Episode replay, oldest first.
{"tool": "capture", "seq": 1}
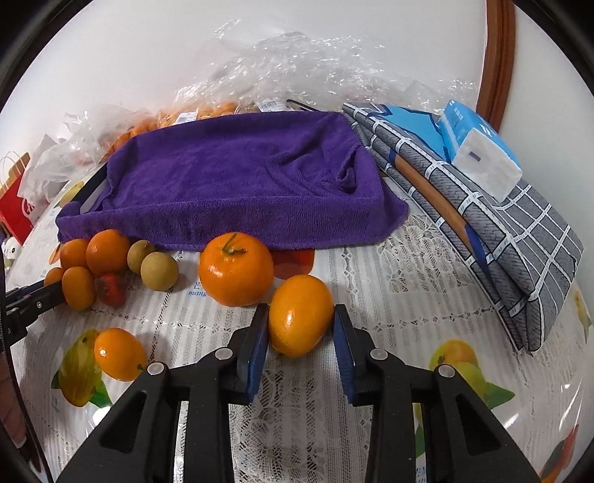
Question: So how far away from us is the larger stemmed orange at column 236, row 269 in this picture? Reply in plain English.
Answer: Depth: 0.110 m.

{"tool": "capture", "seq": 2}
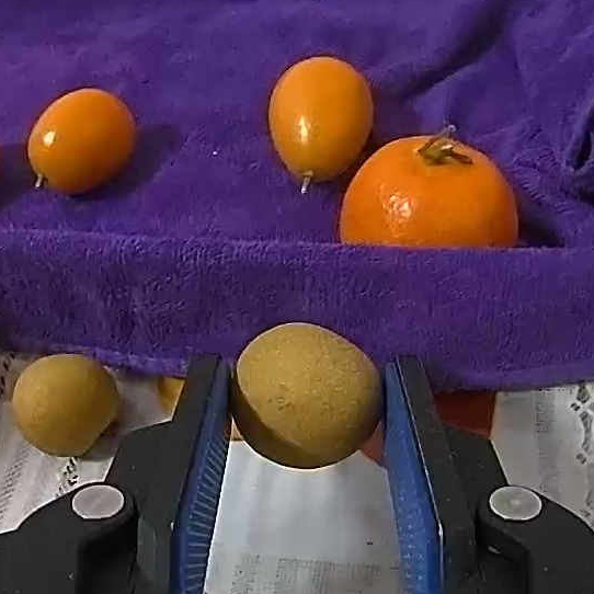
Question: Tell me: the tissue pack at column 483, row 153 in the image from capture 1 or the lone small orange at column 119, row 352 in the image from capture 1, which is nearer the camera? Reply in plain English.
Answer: It looks like the lone small orange is nearer.

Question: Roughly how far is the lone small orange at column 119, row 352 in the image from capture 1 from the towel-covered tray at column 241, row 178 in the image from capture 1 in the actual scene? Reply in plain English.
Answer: Approximately 0.181 m.

